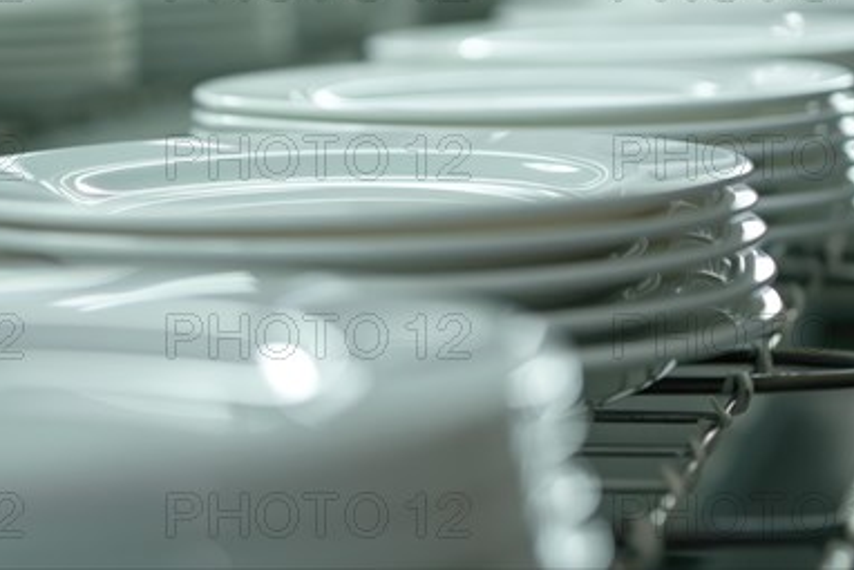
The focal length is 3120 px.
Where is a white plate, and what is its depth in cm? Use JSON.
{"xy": [459, 282], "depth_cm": 95.4}
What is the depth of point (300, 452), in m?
0.738
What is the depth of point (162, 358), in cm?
81.2
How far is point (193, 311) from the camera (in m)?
0.845
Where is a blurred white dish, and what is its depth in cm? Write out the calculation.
Pixel: (522, 95)
Edge pixels: (195, 99), (852, 86)
Span in pixels = √((852 - 195)² + (99 - 86)²) = 657 px
True span ≈ 28.3 cm
Distance = focal length × true span / span in pixels = 3120 × 28.3 / 657 = 134.4 cm
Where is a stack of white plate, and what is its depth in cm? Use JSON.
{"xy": [401, 226], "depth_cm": 95.3}
